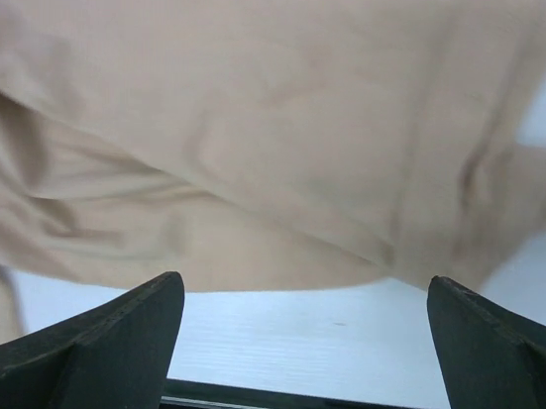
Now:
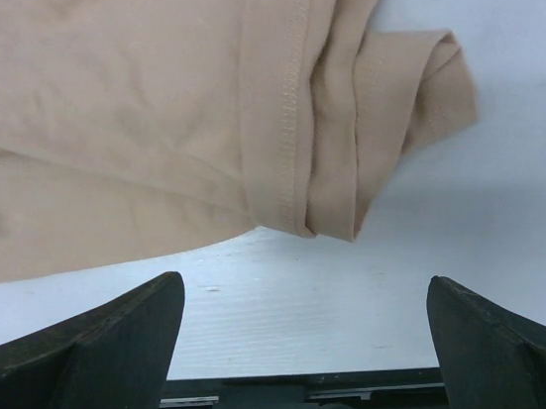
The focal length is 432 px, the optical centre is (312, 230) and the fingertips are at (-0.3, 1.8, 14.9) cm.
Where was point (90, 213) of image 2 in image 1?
[258, 249]
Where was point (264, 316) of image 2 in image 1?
[376, 351]
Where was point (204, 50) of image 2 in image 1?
[383, 144]
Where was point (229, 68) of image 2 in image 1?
[400, 160]
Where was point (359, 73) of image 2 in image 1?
[502, 177]
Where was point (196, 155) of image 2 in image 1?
[358, 219]
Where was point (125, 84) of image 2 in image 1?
[317, 162]
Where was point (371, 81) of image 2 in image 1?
[510, 184]
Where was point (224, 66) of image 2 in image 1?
[396, 158]
